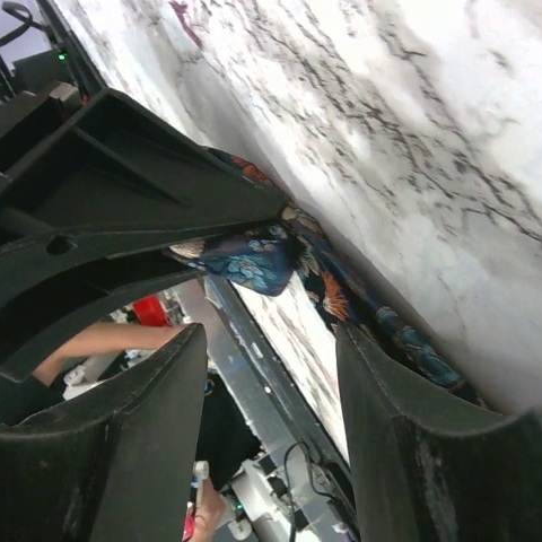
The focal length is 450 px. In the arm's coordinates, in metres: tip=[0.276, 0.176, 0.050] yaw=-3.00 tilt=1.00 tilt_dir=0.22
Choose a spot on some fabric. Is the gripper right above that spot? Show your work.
Fabric: at (259, 260)
Going straight down, the gripper lands at: (344, 289)
Offset right in the image ≈ -0.028 m
Offset up in the image ≈ 0.000 m
Image right, in the arm's axes = (cos(yaw), sin(yaw)) = (cos(-3.00), sin(-3.00)) = (-0.990, -0.141)
Image up, in the arm's axes = (-sin(yaw), cos(yaw)) = (0.141, -0.990)
Move = offset right × image right + offset up × image up = -0.028 × (-0.990, -0.141) + 0.000 × (0.141, -0.990) = (0.028, 0.004) m
Goal = tip + move = (0.276, 0.176) + (0.028, 0.004) = (0.304, 0.180) m
Distance to move = √(0.028² + 0.004²) = 0.028 m
Lined up (within 0.02 m)? 0.028 ≥ 0.02, so no
